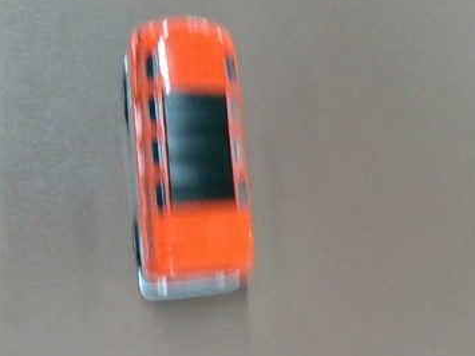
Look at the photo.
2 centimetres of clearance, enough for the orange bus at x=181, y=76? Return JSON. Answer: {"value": false}
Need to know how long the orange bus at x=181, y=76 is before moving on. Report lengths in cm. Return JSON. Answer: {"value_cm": 12.6}
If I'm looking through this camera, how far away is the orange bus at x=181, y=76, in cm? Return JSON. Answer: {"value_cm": 22.1}
